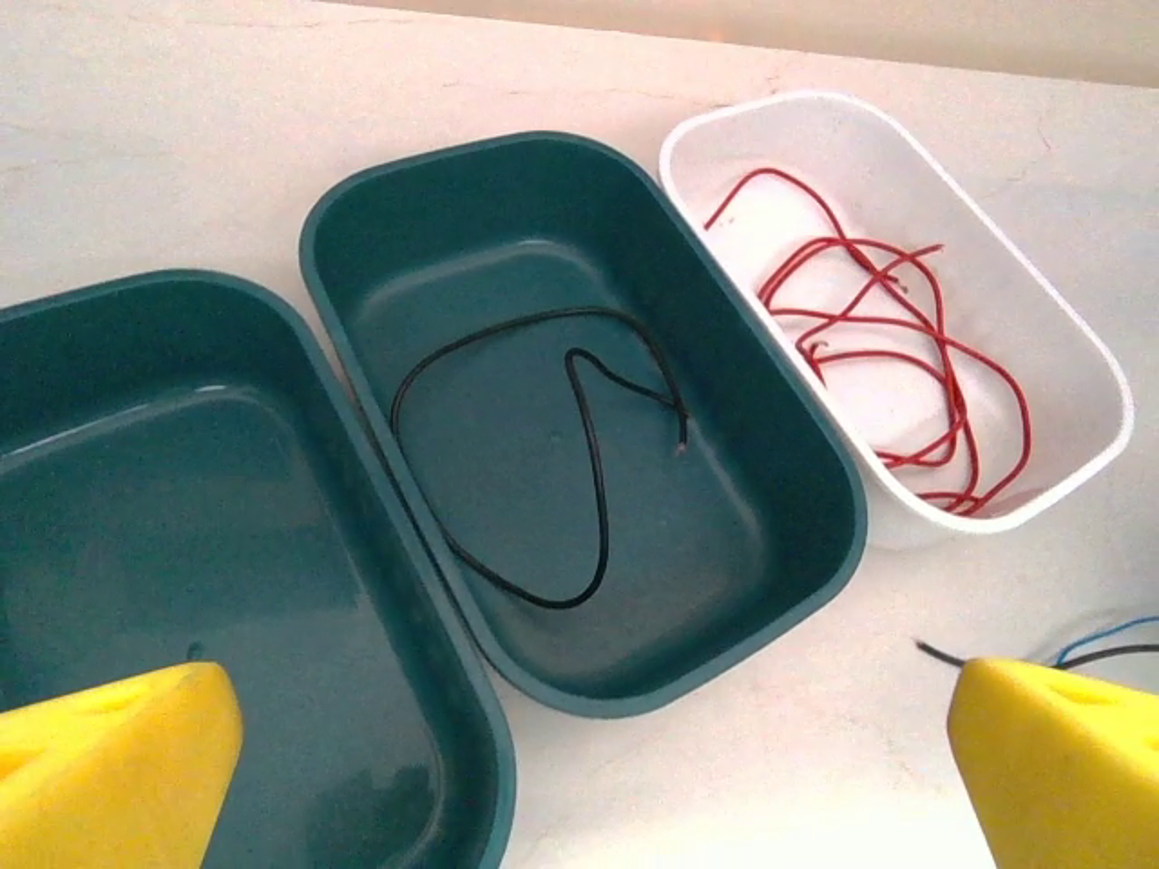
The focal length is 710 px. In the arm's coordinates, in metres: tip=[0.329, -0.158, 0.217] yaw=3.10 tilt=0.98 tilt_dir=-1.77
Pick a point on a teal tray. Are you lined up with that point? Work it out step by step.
Teal tray: pixel (527, 140)
Going straight down, the gripper lands at: (487, 772)
Error right in the picture ~ 0.000 m
Error up in the picture ~ 0.263 m
Picture right, in the arm's axes = (cos(yaw), sin(yaw)) = (cos(3.10), sin(3.10)) = (-0.999, 0.042)
Picture up, in the arm's axes = (-sin(yaw), cos(yaw)) = (-0.042, -0.999)
Move = error right * picture right + error up * picture up = 0.000 * (-0.999, 0.042) + 0.263 * (-0.042, -0.999) = (-0.011, -0.263) m
Target = tip + move = (0.329, -0.158) + (-0.011, -0.263) = (0.318, -0.421) m
Distance to move = sqrt((-0.011)**2 + (-0.263)**2) = 0.263 m
Lined up (within 0.02 m)? 0.263 >= 0.02, so no
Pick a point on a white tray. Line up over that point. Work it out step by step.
White tray: pixel (1087, 361)
Going straight down, the gripper lands at: (487, 772)
Error right in the picture ~ 0.283 m
Error up in the picture ~ 0.185 m
Picture right, in the arm's axes = (cos(yaw), sin(yaw)) = (cos(3.10), sin(3.10)) = (-0.999, 0.042)
Picture up, in the arm's axes = (-sin(yaw), cos(yaw)) = (-0.042, -0.999)
Move = error right * picture right + error up * picture up = 0.283 * (-0.999, 0.042) + 0.185 * (-0.042, -0.999) = (-0.290, -0.173) m
Target = tip + move = (0.329, -0.158) + (-0.290, -0.173) = (0.039, -0.331) m
Distance to move = sqrt((-0.290)**2 + (-0.173)**2) = 0.338 m
Lined up before moving (within 0.02 m)? 0.338 >= 0.02, so no
